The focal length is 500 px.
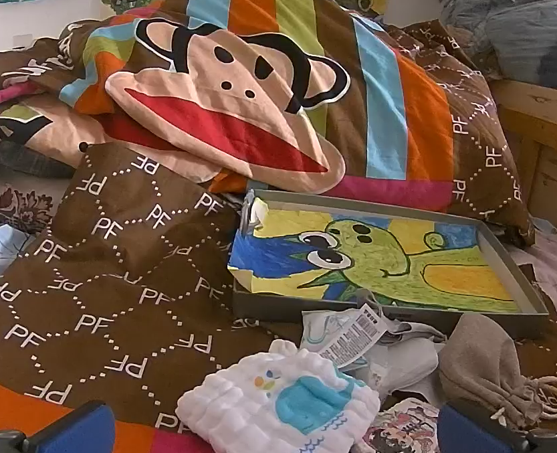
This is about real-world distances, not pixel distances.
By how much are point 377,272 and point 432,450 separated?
0.31 metres

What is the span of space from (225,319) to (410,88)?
1.569 feet

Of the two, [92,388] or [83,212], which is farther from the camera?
[83,212]

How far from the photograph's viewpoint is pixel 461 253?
2.150ft

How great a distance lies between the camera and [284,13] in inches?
33.18

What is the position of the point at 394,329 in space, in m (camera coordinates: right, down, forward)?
(0.100, 0.087, 0.413)

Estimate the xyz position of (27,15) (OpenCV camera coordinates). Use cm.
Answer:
(-85.5, -75.1, 145.4)

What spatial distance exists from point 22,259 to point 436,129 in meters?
0.58

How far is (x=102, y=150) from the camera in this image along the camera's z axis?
23.61 inches

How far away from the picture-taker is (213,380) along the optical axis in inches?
13.40

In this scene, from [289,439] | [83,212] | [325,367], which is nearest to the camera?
[289,439]

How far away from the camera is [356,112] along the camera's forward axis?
2.354ft

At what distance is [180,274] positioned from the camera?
535 mm

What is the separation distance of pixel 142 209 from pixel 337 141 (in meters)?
0.29

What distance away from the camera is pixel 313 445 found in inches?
11.53

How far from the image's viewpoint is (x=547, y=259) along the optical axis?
0.69 meters

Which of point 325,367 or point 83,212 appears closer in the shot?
point 325,367

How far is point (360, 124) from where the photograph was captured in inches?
28.03

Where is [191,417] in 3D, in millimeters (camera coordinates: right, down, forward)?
(-60, 129, 319)

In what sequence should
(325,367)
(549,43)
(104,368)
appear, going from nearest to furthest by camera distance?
(325,367) → (104,368) → (549,43)

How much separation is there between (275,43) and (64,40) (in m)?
0.38

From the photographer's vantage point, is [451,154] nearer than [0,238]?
No

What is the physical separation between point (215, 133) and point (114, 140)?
135mm
